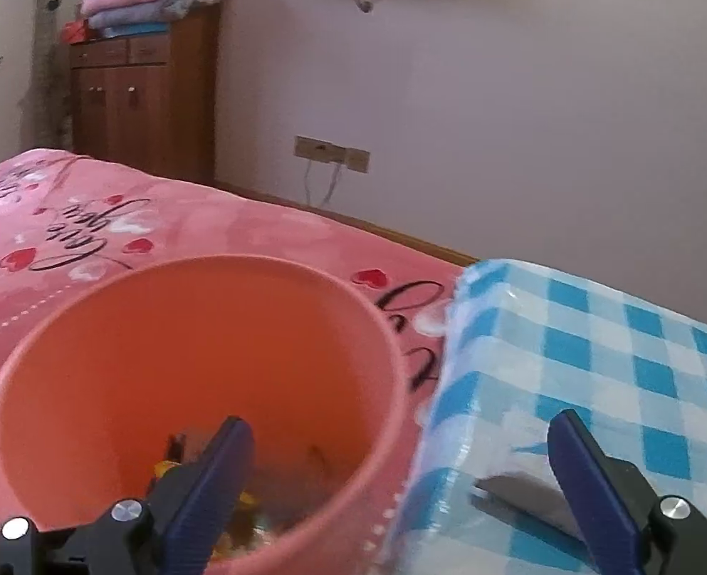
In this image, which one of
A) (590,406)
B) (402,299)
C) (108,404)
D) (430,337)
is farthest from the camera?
(402,299)

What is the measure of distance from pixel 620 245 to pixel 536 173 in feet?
1.34

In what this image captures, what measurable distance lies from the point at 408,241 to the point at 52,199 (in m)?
1.31

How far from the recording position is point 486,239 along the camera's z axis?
1.61 meters

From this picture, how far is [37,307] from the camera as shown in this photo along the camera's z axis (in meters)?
0.55

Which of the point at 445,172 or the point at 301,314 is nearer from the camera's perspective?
the point at 301,314

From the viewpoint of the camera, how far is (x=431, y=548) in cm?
24.6

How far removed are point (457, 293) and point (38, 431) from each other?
505 mm

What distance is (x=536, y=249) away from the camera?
1.53 meters

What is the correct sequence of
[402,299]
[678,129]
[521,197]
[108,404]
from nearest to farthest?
[108,404], [402,299], [678,129], [521,197]

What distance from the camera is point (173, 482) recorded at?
0.08m

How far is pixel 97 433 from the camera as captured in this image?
24.2cm

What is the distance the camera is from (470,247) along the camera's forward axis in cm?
165.7

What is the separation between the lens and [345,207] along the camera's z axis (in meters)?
1.83

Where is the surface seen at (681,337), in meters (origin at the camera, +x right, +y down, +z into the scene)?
(0.426, 0.063, 0.452)

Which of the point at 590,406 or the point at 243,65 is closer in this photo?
the point at 590,406

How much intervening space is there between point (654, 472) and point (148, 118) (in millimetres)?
2065

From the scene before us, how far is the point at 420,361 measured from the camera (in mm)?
539

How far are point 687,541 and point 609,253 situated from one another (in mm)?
1609

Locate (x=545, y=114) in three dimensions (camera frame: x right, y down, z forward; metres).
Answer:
(0.630, -0.591, 1.283)

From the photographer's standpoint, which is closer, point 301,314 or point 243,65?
point 301,314

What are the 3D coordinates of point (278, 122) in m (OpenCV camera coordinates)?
(-0.334, -0.712, 1.782)

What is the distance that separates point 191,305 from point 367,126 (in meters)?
1.48
